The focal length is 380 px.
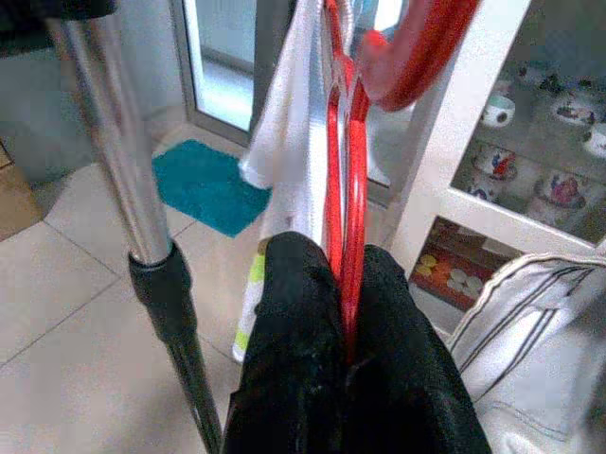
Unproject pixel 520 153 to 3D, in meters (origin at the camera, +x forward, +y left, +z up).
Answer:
(0.653, -0.375, 0.120)

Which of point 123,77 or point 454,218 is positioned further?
point 454,218

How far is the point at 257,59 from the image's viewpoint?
101.0cm

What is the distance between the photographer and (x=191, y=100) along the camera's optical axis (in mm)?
1565

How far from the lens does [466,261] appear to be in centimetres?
100.1

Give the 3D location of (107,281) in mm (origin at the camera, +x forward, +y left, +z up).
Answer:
(1059, 537, -160)

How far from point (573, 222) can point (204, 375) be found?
2.135 feet

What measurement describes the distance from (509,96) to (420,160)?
181 mm

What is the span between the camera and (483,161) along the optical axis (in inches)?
27.55

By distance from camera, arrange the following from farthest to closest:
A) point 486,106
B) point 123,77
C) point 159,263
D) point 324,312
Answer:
point 486,106
point 159,263
point 123,77
point 324,312

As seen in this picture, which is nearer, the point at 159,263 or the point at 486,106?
the point at 159,263

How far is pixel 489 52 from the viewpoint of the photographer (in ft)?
1.721

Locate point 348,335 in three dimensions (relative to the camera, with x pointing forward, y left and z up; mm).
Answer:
(64, -8, -19)

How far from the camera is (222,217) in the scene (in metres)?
1.252

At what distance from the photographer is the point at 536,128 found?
0.648m

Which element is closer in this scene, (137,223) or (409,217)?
(137,223)

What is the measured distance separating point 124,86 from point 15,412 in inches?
39.12

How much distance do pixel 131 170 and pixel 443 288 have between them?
0.952m

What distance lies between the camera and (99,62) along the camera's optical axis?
0.406ft

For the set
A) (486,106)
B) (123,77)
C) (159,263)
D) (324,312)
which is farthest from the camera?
(486,106)

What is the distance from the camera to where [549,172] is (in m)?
0.665

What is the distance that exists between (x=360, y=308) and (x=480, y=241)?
2.632ft

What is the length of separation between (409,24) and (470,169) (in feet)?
2.294
